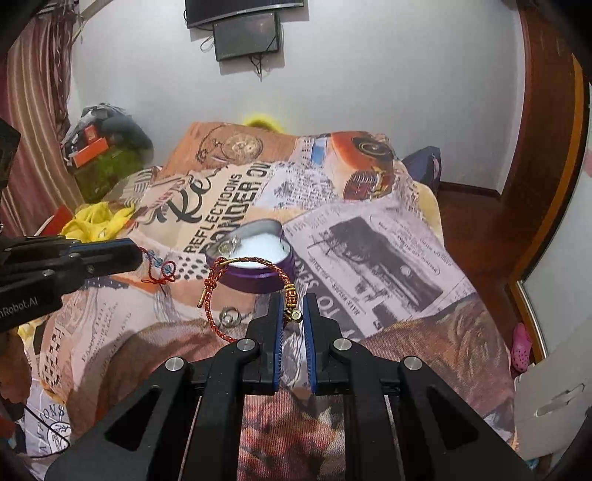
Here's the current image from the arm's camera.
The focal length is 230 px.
The distance between the lens and the heart tin located at (259, 276) is 219 millimeters.
Relative to the camera, pixel (193, 185) sits at a depth of 434 millimeters.
The distance from the camera to pixel (173, 206) is 376 millimeters.
For pixel (284, 350) versus pixel (228, 307), the deeper object is pixel (228, 307).
Pixel (444, 309) has a depth from the camera of 186 millimeters.
